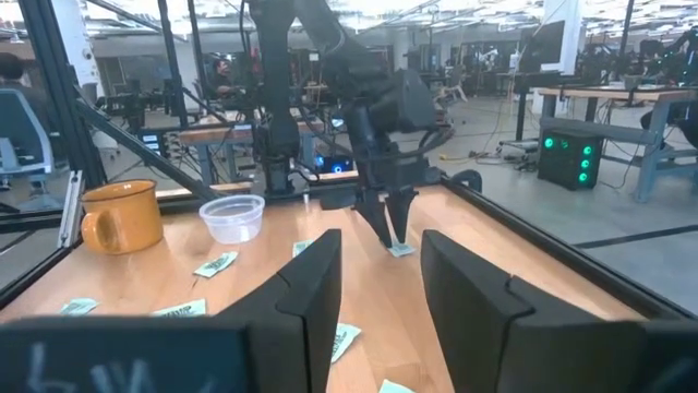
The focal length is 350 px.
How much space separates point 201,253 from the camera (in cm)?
54.8

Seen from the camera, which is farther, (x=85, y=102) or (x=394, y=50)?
(x=394, y=50)

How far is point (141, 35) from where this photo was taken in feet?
13.207

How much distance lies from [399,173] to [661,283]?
2.092 metres

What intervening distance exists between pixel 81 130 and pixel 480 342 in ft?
2.622

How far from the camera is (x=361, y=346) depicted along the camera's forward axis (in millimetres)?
340

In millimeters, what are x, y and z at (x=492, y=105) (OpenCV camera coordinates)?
(2009, -1247, 4904)

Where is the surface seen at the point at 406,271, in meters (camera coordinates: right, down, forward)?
(0.077, 0.100, 0.466)

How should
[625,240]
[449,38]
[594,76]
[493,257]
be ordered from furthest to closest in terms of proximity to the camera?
[449,38], [594,76], [625,240], [493,257]

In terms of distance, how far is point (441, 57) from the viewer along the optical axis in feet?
15.726

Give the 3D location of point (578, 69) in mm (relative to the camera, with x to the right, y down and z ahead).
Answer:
(2056, -1120, 3121)

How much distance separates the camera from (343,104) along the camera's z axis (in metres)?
0.501

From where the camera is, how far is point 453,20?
4.653 m

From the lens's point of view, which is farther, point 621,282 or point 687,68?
point 687,68

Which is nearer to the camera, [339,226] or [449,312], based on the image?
[449,312]

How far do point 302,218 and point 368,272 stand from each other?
23.1cm

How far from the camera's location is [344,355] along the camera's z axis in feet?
1.075

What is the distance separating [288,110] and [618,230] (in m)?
2.601

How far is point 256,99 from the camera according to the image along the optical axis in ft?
2.237

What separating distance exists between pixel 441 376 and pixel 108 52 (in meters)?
5.007

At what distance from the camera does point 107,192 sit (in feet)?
1.920

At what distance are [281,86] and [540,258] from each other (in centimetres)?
52.1

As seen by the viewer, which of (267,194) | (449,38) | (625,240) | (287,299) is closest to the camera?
(287,299)
